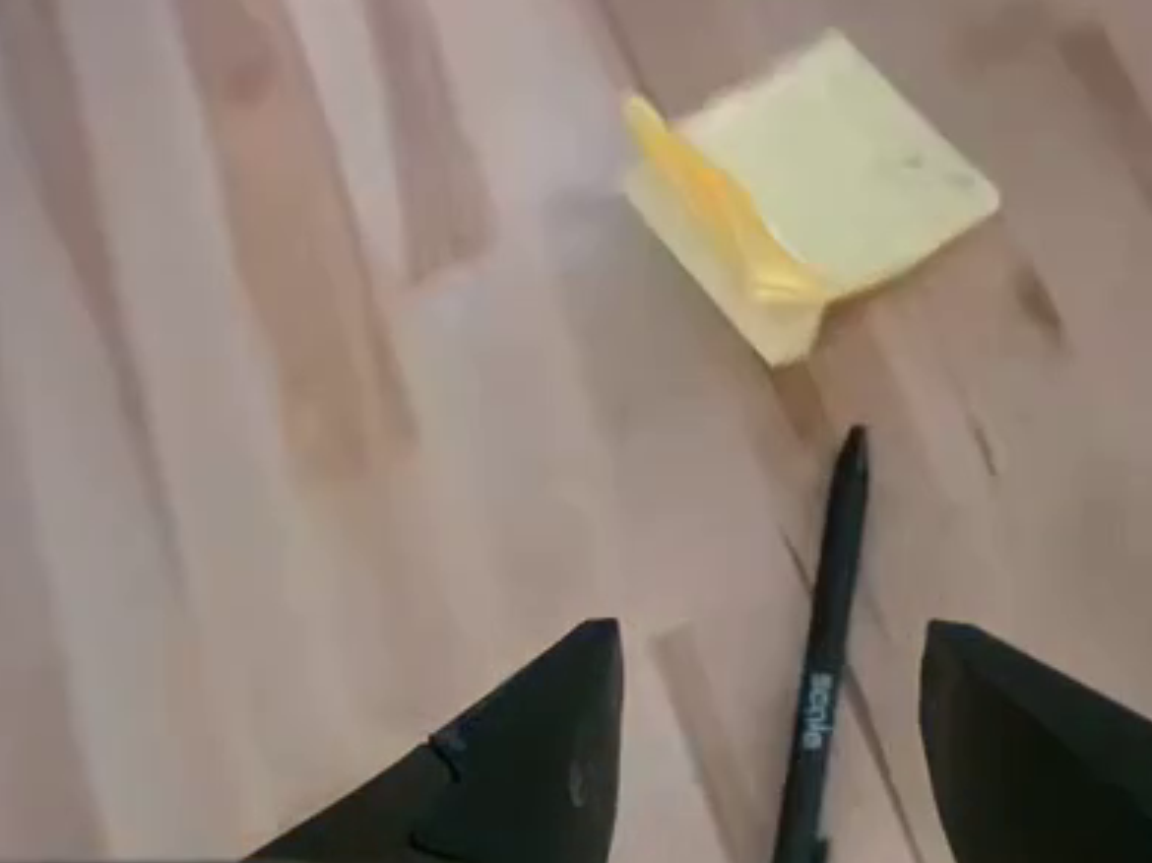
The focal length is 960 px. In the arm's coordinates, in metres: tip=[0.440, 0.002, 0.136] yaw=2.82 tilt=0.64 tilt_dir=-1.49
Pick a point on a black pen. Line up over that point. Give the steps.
Black pen: at (810, 716)
Spot straight below the gripper: (900, 694)
Error right in the image ≈ -0.022 m
Error up in the image ≈ -0.005 m
Image right, in the arm's axes = (cos(yaw), sin(yaw)) = (cos(2.82), sin(2.82)) = (-0.949, 0.316)
Image up, in the arm's axes = (-sin(yaw), cos(yaw)) = (-0.316, -0.949)
Move = error right · image right + error up · image up = -0.022 · (-0.949, 0.316) + (-0.005) · (-0.316, -0.949) = (0.022, -0.002) m
Goal = tip + move = (0.440, 0.002) + (0.022, -0.002) = (0.462, 0.000) m
Distance to move = √(0.022² + (-0.002)²) = 0.022 m
Lined up to begin with (within 0.02 m)? 0.022 ≥ 0.02, so no
